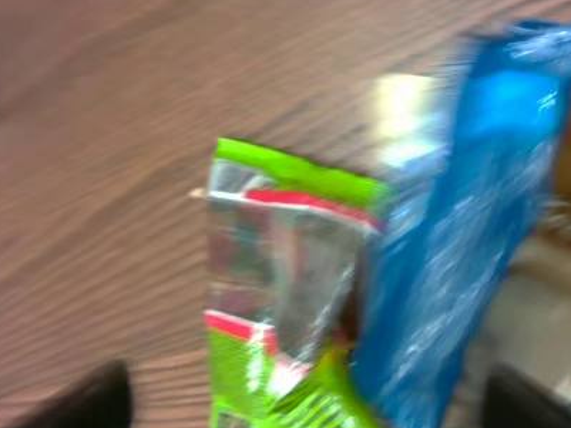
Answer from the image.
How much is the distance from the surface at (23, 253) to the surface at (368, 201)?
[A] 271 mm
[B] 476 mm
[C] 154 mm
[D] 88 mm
A

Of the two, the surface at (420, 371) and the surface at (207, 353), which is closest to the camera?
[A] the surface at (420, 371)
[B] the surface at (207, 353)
A

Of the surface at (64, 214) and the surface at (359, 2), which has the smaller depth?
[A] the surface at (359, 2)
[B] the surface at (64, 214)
A

